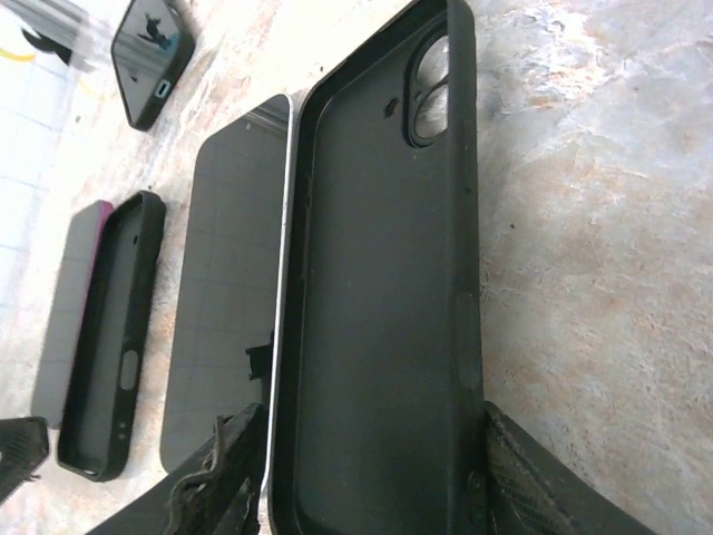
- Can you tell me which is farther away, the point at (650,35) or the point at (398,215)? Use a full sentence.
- As for the point at (650,35) and the point at (398,215), the farther away is the point at (398,215).
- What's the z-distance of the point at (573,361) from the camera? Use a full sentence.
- The camera's distance to the point at (573,361) comes out to 9.1 centimeters.
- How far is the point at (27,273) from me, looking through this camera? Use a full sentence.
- The point at (27,273) is at a depth of 42.8 centimeters.
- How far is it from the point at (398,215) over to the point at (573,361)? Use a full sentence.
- Going straight from the point at (398,215) to the point at (573,361) covers 6.0 centimeters.
